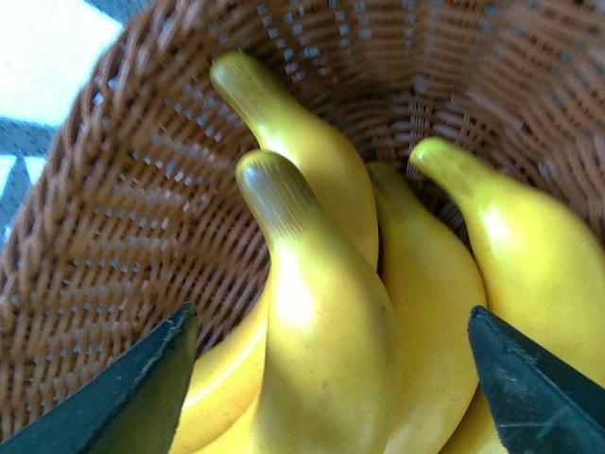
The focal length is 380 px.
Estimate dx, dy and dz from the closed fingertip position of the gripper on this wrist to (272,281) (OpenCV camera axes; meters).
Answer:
(-0.016, -0.009, 0.004)

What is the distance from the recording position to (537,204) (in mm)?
125

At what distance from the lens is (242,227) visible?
0.17 metres

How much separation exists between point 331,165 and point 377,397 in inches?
2.68

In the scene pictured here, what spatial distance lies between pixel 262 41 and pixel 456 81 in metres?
0.07

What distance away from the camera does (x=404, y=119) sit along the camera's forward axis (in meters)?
0.16

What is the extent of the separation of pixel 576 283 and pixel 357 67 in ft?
0.35

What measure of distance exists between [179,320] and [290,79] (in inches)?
3.92

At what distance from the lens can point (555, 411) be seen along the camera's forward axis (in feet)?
0.23

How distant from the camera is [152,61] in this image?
11.7 centimetres

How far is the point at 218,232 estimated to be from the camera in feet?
0.58

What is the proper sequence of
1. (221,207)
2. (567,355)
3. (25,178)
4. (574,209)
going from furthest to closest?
(25,178)
(221,207)
(574,209)
(567,355)

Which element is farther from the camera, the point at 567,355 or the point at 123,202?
the point at 123,202

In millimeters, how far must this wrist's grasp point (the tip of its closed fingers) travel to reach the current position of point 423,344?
47

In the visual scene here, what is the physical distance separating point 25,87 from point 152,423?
20.1 cm

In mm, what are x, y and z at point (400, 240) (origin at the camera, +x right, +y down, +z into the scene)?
(36, 3, 138)

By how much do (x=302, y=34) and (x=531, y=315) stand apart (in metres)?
0.12

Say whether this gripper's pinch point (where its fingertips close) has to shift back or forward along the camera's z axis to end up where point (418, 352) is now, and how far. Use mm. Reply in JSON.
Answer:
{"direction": "forward", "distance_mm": 28}

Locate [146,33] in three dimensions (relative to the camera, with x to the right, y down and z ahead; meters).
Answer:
(-0.048, -0.061, 0.115)

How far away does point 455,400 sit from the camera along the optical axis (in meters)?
0.13

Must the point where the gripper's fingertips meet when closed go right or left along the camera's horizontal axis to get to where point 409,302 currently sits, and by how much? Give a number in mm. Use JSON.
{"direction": "right", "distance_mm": 30}

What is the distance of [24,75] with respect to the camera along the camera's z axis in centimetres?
19.4

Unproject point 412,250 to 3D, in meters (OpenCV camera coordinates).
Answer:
(0.040, 0.007, 0.136)

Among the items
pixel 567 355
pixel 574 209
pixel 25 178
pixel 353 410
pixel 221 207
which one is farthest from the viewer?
pixel 25 178

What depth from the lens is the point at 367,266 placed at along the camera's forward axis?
10.1cm
